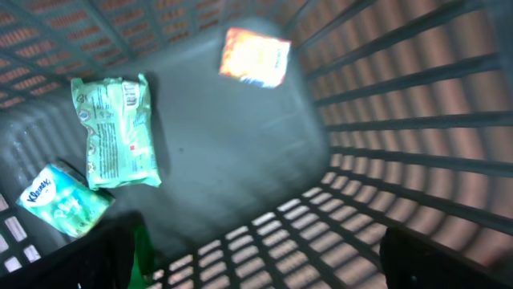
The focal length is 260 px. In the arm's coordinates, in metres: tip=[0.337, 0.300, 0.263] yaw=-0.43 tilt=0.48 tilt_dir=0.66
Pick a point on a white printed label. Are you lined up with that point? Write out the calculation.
White printed label: pixel (129, 87)
Where the gripper would land: (212, 165)
Gap right in the image: about -0.089 m
Gap up in the image: about 0.087 m
Image right, in the arm's axes = (cos(yaw), sin(yaw)) = (cos(-0.43), sin(-0.43)) = (0.909, -0.417)
Image up, in the arm's axes = (-sin(yaw), cos(yaw)) = (0.417, 0.909)
Move = gap right * image right + gap up * image up = -0.089 * (0.909, -0.417) + 0.087 * (0.417, 0.909) = (-0.045, 0.116) m
Target = tip + move = (0.337, 0.300) + (-0.045, 0.116) = (0.292, 0.416) m
Distance to move = sqrt((-0.045)^2 + 0.116^2) = 0.124 m
Lined up (within 0.02 m)? 0.124 >= 0.02, so no
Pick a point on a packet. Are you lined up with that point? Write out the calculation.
Packet: pixel (111, 100)
Where the gripper would land: (212, 165)
Gap right in the image: about -0.108 m
Gap up in the image: about 0.072 m
Image right, in the arm's axes = (cos(yaw), sin(yaw)) = (cos(-0.43), sin(-0.43)) = (0.909, -0.417)
Image up, in the arm's axes = (-sin(yaw), cos(yaw)) = (0.417, 0.909)
Move = gap right * image right + gap up * image up = -0.108 * (0.909, -0.417) + 0.072 * (0.417, 0.909) = (-0.068, 0.110) m
Target = tip + move = (0.337, 0.300) + (-0.068, 0.110) = (0.269, 0.410) m
Distance to move = sqrt((-0.068)^2 + 0.110^2) = 0.129 m
Lined up (within 0.02 m)? 0.129 >= 0.02, so no
